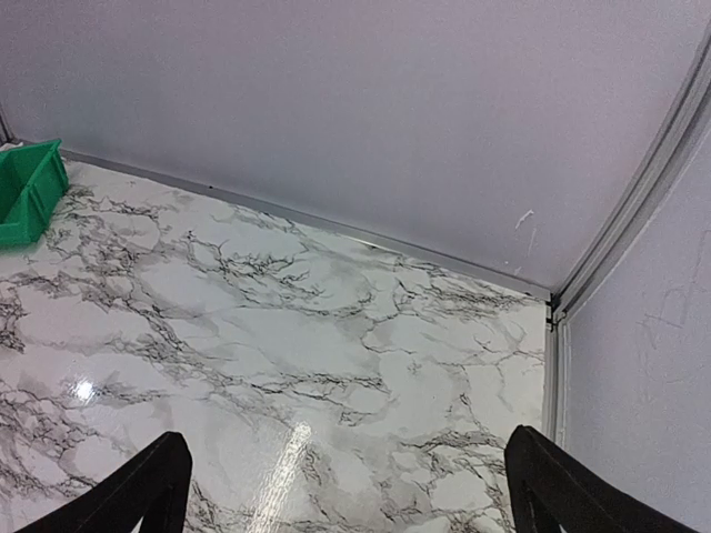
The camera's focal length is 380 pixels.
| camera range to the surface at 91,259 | 42 centimeters. |
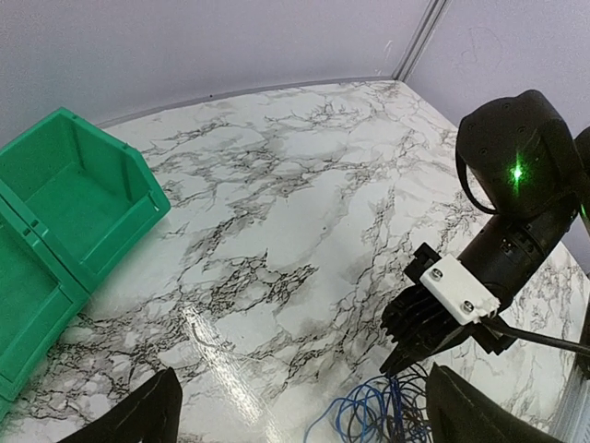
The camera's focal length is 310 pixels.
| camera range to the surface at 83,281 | 21 centimeters. |
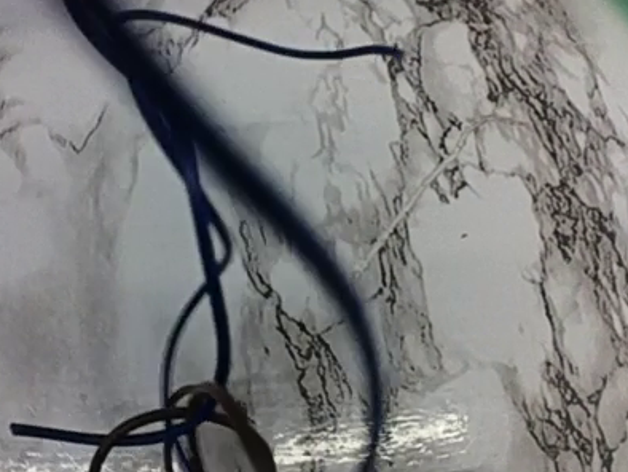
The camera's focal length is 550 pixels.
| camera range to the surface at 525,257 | 15 centimeters. |
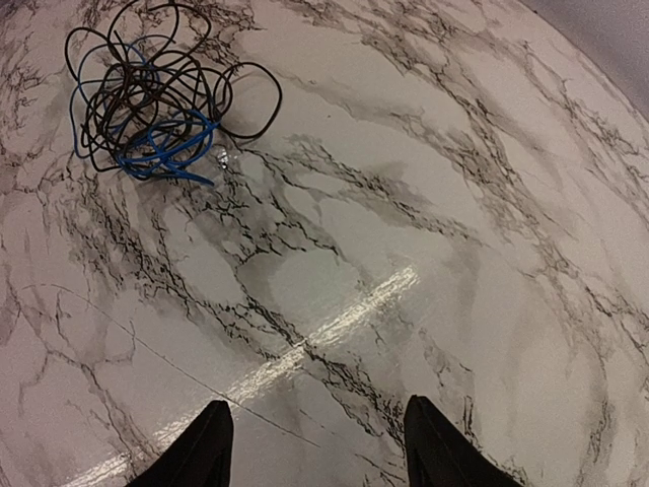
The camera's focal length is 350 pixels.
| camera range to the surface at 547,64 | 24 centimeters. |
